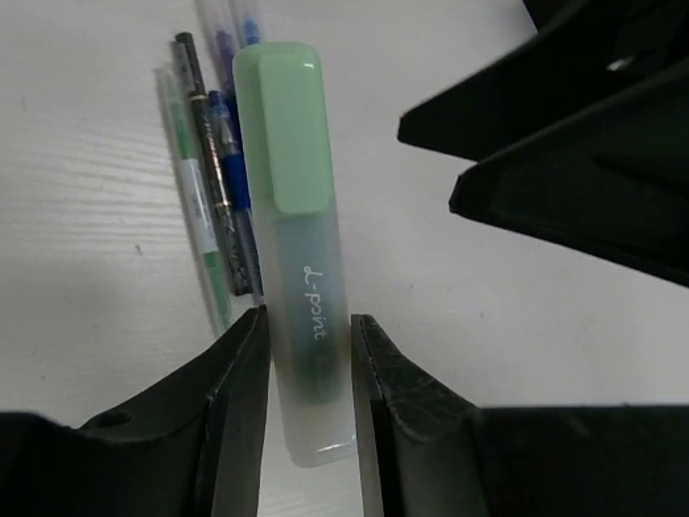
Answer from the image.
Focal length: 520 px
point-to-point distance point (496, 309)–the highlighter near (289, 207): 11.2in.
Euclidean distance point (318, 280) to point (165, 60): 7.4in.
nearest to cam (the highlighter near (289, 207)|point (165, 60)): The highlighter near (289, 207).
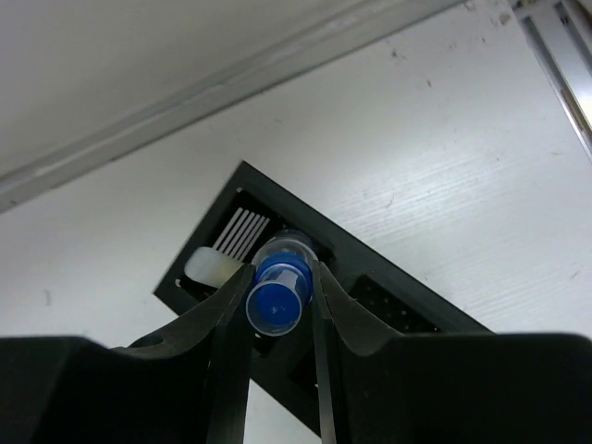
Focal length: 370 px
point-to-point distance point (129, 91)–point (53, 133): 4.2in.
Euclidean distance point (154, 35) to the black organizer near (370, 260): 10.8in.
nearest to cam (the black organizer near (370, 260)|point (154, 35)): The black organizer near (370, 260).
